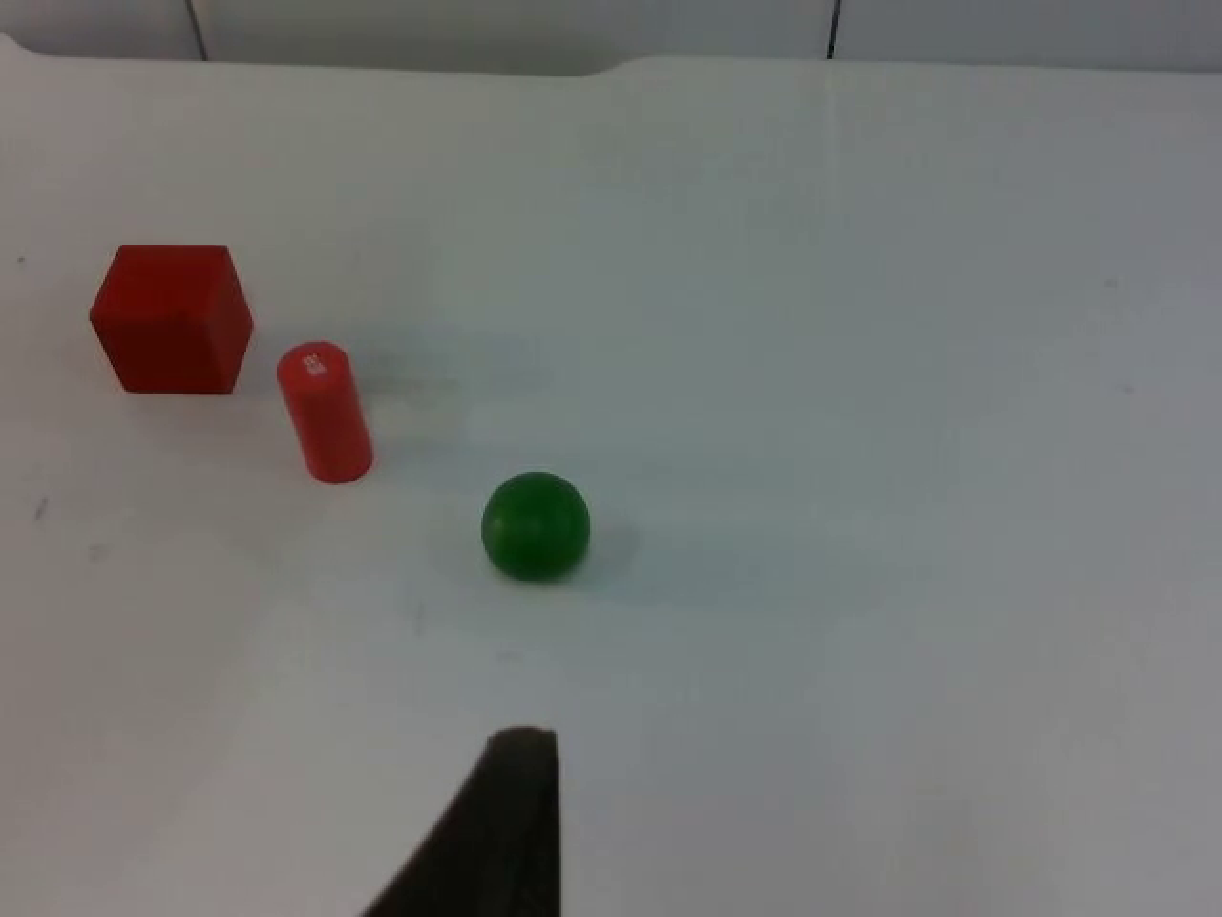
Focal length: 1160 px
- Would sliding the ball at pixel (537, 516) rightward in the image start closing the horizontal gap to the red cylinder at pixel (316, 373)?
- no
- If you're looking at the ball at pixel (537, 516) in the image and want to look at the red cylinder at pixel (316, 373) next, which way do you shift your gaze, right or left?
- left
